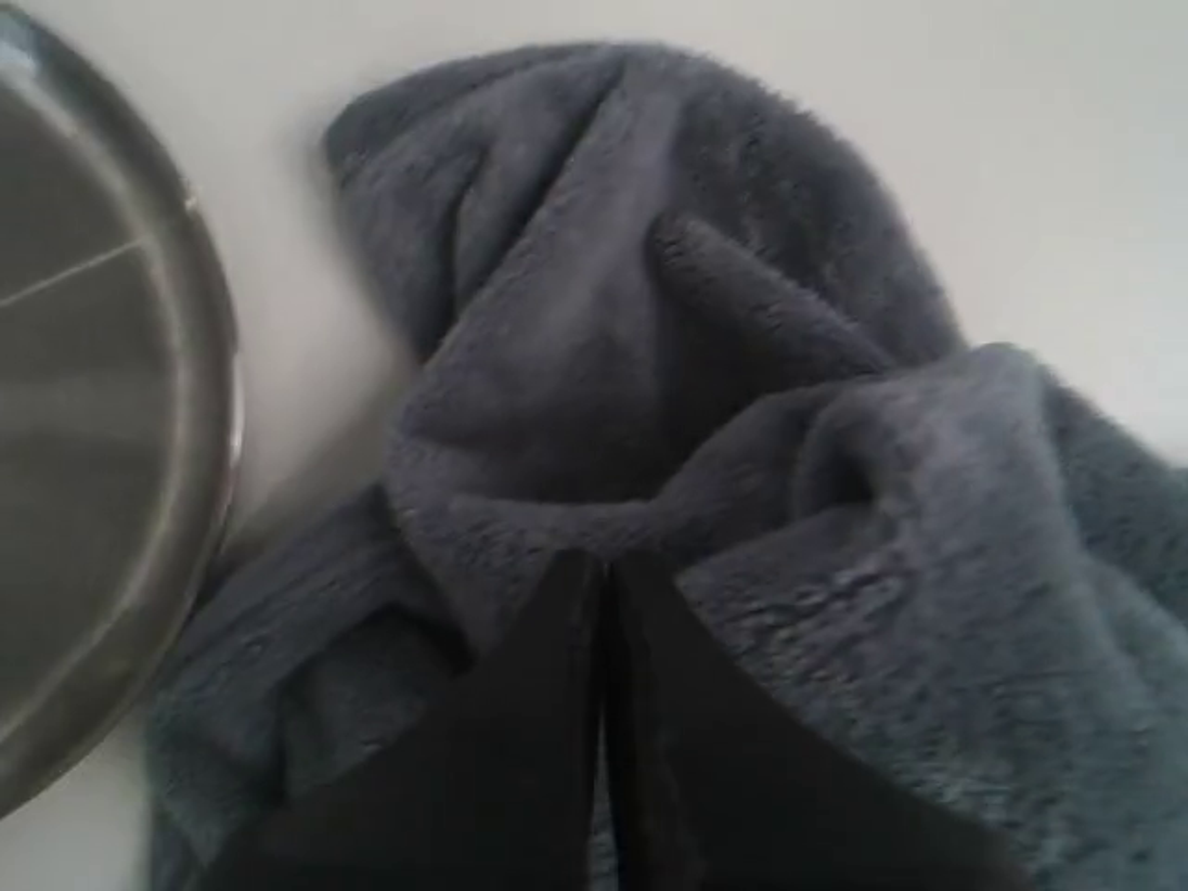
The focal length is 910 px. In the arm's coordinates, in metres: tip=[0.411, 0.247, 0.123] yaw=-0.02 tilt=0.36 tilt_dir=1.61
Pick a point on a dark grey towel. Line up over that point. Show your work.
Dark grey towel: at (674, 314)
Spot straight below the gripper: (597, 532)
Offset right in the image: about 0.019 m
Offset up in the image: about 0.059 m
Image right, in the arm's axes = (cos(yaw), sin(yaw)) = (cos(-0.02), sin(-0.02)) = (1.000, -0.020)
Image up, in the arm's axes = (-sin(yaw), cos(yaw)) = (0.020, 1.000)
Move = offset right * image right + offset up * image up = 0.019 * (1.000, -0.020) + 0.059 * (0.020, 1.000) = (0.020, 0.059) m
New position = tip + move = (0.411, 0.247) + (0.020, 0.059) = (0.431, 0.306) m
Distance to move = sqrt(0.020^2 + 0.059^2) = 0.062 m
Lined up to begin with (within 0.02 m)? 0.062 >= 0.02, so no
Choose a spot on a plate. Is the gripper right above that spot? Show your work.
Plate: at (117, 333)
Spot straight below the gripper: (597, 532)
Offset right in the image: about -0.131 m
Offset up in the image: about 0.051 m
Image right, in the arm's axes = (cos(yaw), sin(yaw)) = (cos(-0.02), sin(-0.02)) = (1.000, -0.020)
Image up, in the arm's axes = (-sin(yaw), cos(yaw)) = (0.020, 1.000)
Move = offset right * image right + offset up * image up = -0.131 * (1.000, -0.020) + 0.051 * (0.020, 1.000) = (-0.130, 0.054) m
New position = tip + move = (0.411, 0.247) + (-0.130, 0.054) = (0.281, 0.301) m
Distance to move = sqrt((-0.130)^2 + 0.054^2) = 0.141 m
Lined up (within 0.02 m)? 0.141 >= 0.02, so no
